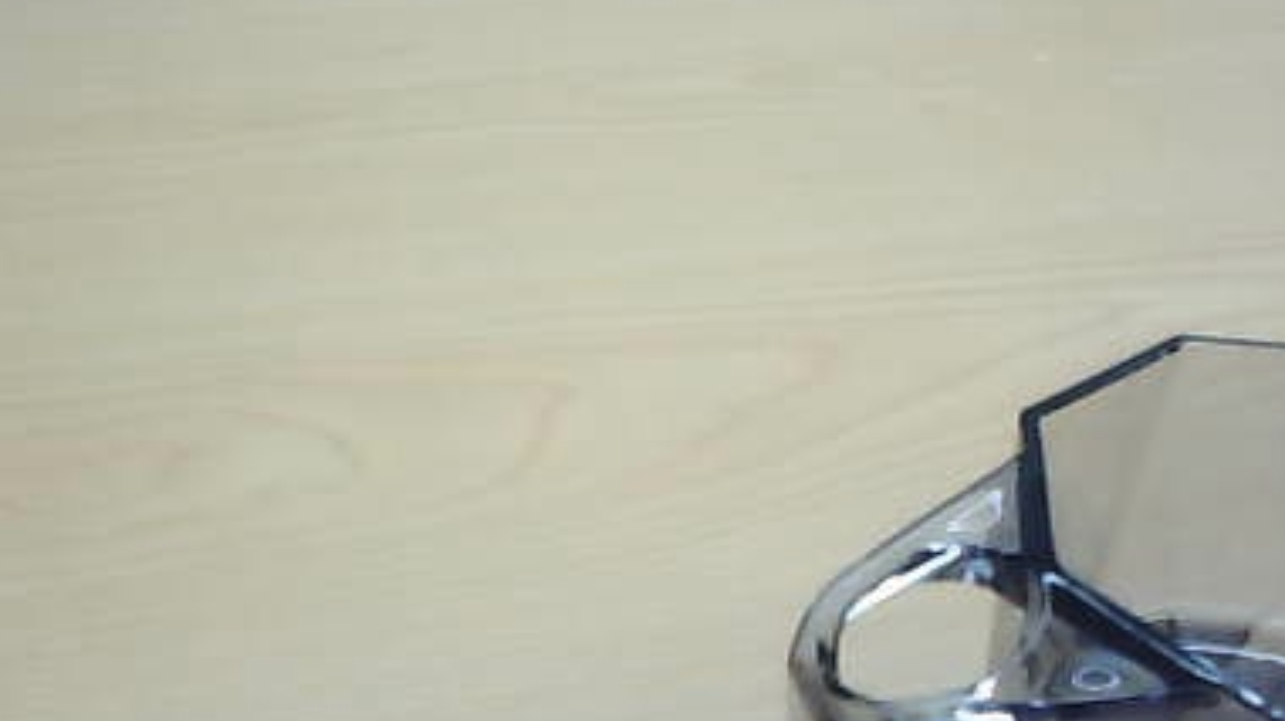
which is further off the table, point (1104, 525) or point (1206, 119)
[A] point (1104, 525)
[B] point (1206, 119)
A
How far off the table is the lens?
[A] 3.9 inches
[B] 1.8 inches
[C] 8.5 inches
C
